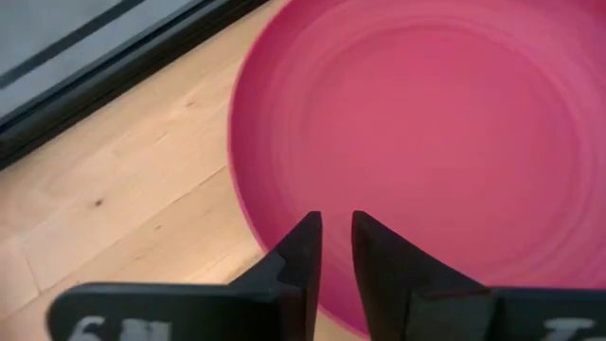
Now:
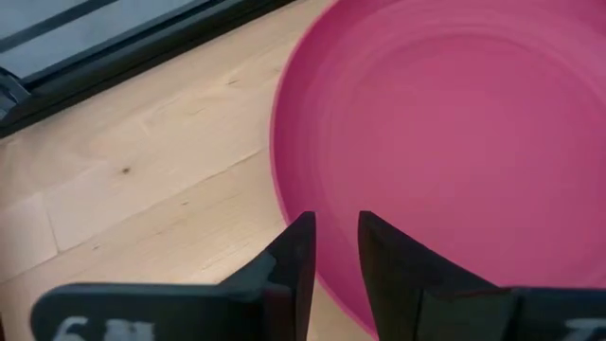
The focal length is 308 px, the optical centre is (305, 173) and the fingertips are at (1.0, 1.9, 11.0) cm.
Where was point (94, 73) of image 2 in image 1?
[63, 108]
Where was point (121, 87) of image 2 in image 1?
[87, 121]
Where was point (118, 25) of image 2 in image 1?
[89, 55]
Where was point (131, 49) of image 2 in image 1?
[99, 78]
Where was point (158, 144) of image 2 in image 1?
[127, 173]
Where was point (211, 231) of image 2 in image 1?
[186, 251]
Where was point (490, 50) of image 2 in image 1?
[438, 39]
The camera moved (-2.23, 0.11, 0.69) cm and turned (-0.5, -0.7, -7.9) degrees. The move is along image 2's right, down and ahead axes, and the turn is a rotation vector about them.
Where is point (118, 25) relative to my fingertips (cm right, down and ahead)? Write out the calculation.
Same point in image 1: (89, 55)
Lens distortion: small
With the camera's turn undone = (89, 55) rotated by (0.5, 0.7, 7.9) degrees = (112, 25)
Shift in x = 112 - 118 = -6 px, too small to triangulate
Depth: about 23.2 cm
Right of the camera: about -14.3 cm
Down from the camera: about -11.3 cm
Offset = (right, down, depth) - fingertips = (-14.3, -11.3, 23.2) - (1.0, 1.9, 11.0) = (-15.3, -13.2, 12.2) cm
Between the fingers? no
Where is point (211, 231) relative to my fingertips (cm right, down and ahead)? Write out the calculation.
Same point in image 1: (186, 251)
Lens distortion: small
With the camera's turn undone = (186, 251) rotated by (0.5, 0.7, 7.9) degrees = (181, 231)
Shift in x = 181 - 211 = -30 px
Pixels from centre = 181 - 305 = -124 px
Depth = (focal length * move right - pixels from centre * move ahead) / shift = (308 * (-2.23) - (-124) * 0.69) / (-30) = (-686.84 - (-85.56)) / (-30) = -601.28 / (-30) = 20.0 cm
Right of the camera = (x - centre x) * depth / focal length = (211 - 305) * 20.0 / 308 = -6.1 cm
Down from the camera = (y - centre y) * depth / focal length = (231 - 173) * 20.0 / 308 = 3.8 cm
Offset = (right, down, depth) - fingertips = (-6.1, 3.8, 20.0) - (1.0, 1.9, 11.0) = (-7.1, 1.9, 9.0) cm
Between the fingers? no
